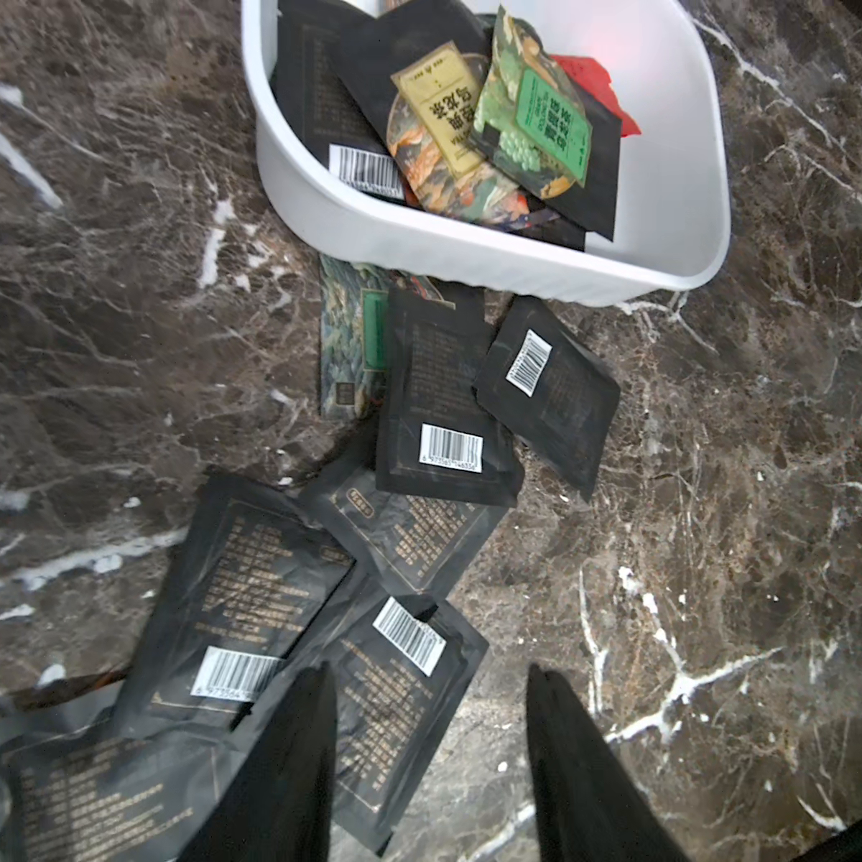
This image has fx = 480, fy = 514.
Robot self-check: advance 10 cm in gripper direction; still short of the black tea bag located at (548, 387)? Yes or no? yes
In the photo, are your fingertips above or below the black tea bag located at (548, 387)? below
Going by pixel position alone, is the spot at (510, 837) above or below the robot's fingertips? below
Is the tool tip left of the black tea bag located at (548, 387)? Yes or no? yes
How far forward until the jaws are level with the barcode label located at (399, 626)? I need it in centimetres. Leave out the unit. 9.0
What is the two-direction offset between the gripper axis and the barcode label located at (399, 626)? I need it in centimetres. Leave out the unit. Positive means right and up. -1.9, -8.5
